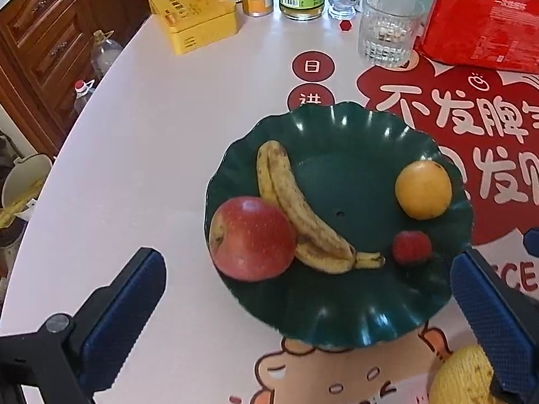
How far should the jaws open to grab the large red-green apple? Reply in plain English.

The real width of the large red-green apple is roughly 6.4 cm.

